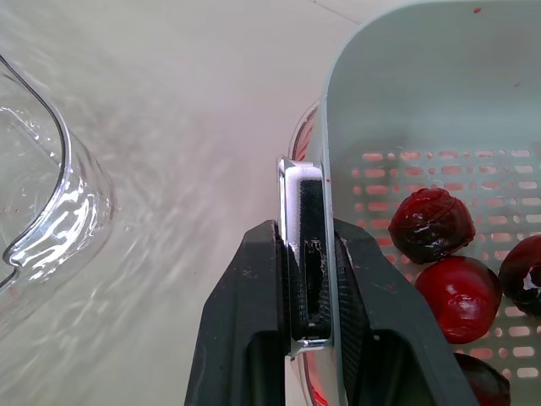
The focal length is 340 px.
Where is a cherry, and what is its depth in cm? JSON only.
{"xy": [431, 227], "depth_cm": 13.0}
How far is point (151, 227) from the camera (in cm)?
18.8
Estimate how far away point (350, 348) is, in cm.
6.5
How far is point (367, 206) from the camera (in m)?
0.154
